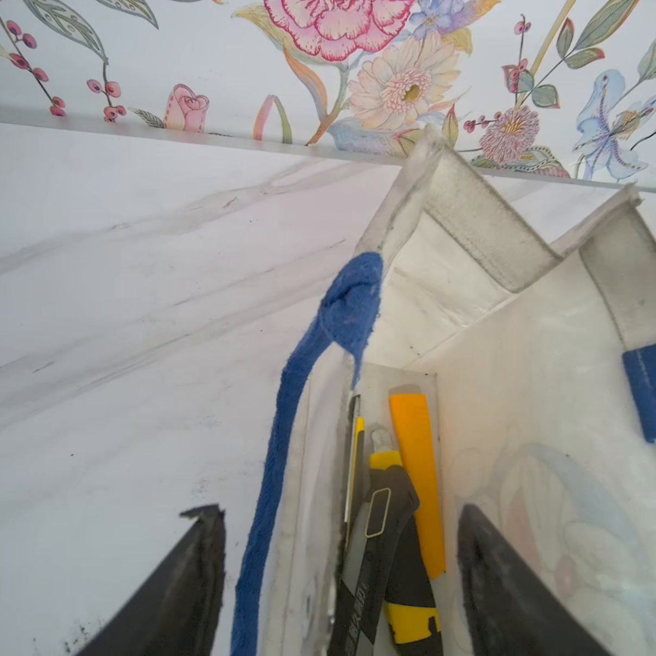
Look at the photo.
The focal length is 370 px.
### How far to the left or right of where the gripper is pointing is the art knife located at (384,511) in mm?
right: 28 millimeters

### How far to the left or right of where the gripper is pointing is the orange knife located at (417,455) in mm?
right: 61 millimeters

### How far away along the pointing direction is the orange knife located at (417,455) from the gripper fingertips in mm?
162 millimeters

### How far is it, along the gripper's heading, from the fingertips to the art knife located at (384,511) in mm?
112 millimeters

